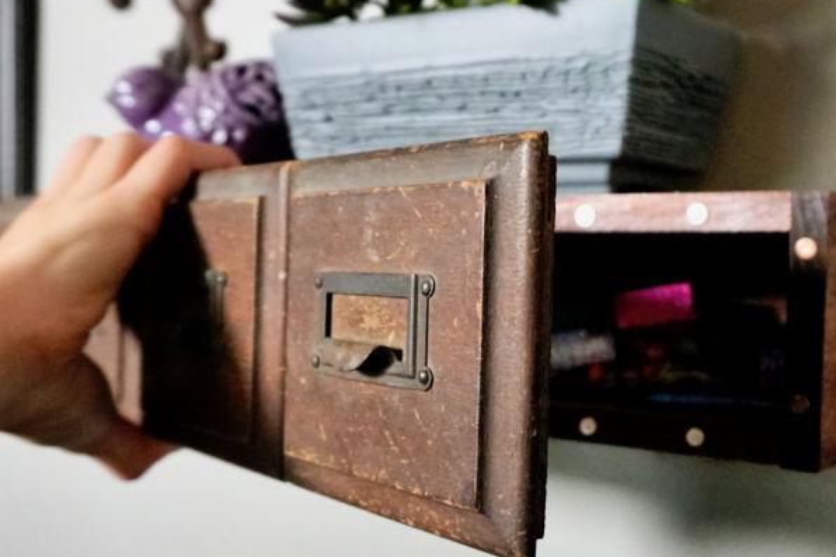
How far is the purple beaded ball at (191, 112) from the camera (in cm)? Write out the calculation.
Edge pixels: (111, 106), (282, 101)
Actual span ≈ 13.8 cm
Span in the image = √((282 - 111)² + (106 - 101)²) = 171 px
Focal length ≈ 1020 px
Depth = focal length · actual span / span in the image = 1020 · 13.8 / 171 = 82.3 cm
